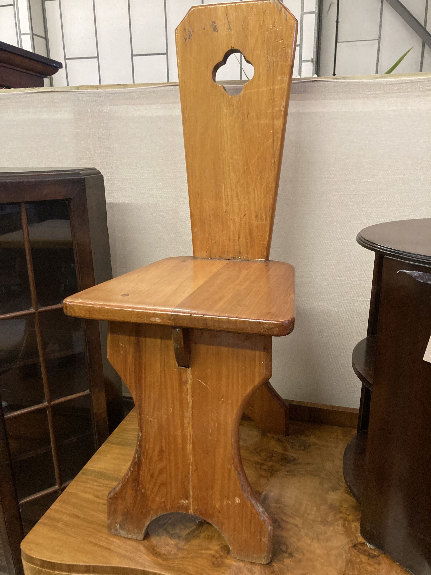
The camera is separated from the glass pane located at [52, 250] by 117 centimetres.
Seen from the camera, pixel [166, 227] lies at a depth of 138 centimetres.
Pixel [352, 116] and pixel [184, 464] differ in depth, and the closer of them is pixel [184, 464].
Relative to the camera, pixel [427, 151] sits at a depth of 118 centimetres.
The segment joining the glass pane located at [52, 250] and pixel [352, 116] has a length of 72 centimetres.
